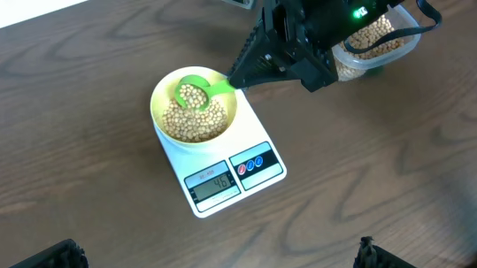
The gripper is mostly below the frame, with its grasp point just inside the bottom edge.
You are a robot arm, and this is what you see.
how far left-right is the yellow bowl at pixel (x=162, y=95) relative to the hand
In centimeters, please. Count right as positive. -8.5
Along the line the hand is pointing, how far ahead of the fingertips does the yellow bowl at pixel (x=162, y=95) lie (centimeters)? 33.3
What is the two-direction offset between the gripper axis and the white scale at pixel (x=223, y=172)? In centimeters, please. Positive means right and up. (0.1, -13.1)
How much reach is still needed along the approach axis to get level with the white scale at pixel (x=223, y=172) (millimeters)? 299
